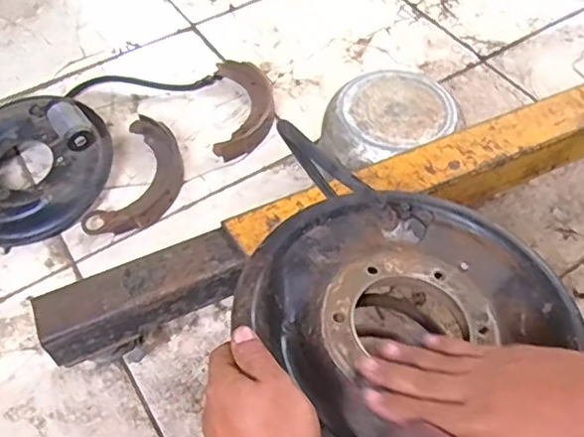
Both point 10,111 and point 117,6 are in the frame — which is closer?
point 10,111

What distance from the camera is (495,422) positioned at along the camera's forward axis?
37.3 cm

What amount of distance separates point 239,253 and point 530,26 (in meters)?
0.820

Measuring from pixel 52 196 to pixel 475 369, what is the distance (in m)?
0.687

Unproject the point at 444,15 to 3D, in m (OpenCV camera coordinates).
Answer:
(0.303, -0.404, 1.194)

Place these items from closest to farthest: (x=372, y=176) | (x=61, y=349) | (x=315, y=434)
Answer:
(x=315, y=434) < (x=61, y=349) < (x=372, y=176)

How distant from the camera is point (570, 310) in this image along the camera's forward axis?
482 mm

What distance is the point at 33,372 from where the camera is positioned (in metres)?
0.774

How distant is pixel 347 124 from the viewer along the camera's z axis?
853mm

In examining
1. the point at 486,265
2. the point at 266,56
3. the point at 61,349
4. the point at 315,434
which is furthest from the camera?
the point at 266,56

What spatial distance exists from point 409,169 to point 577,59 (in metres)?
0.594

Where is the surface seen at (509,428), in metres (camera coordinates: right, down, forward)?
(0.133, 0.129, 0.369)

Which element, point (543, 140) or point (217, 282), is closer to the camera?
point (217, 282)

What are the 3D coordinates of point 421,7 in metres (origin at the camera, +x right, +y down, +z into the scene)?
(0.262, -0.426, 1.213)

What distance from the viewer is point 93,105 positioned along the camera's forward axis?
1.053m

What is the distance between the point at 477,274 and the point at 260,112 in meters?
0.566

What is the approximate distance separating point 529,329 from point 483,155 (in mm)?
321

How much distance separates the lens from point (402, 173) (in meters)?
0.742

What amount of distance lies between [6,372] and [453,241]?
0.591m

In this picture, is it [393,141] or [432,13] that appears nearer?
[393,141]

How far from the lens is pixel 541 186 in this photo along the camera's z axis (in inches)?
37.17

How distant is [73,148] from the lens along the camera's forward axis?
3.021ft

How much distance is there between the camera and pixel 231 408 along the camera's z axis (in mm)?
382
